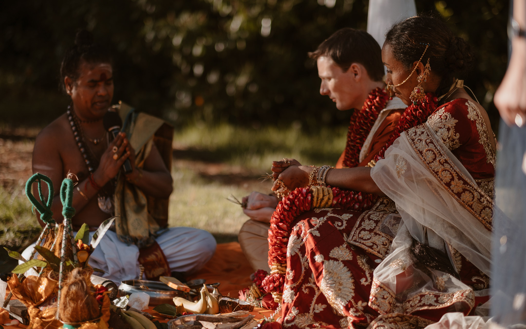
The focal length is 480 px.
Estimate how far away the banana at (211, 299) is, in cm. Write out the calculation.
Edges: (204, 284), (207, 313)
Real span ≈ 18.0 cm
Apparent span = √((207 − 204)² + (313 − 284)²) = 29 px
Distance from the camera = focal length × real span / apparent span = 480 × 18.0 / 29 = 297.9 cm
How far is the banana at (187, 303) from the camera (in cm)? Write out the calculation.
Edges: (173, 300), (206, 300)
Real span ≈ 20.2 cm
Apparent span = 206 − 173 = 33 px
Distance from the camera = focal length × real span / apparent span = 480 × 20.2 / 33 = 293.8 cm
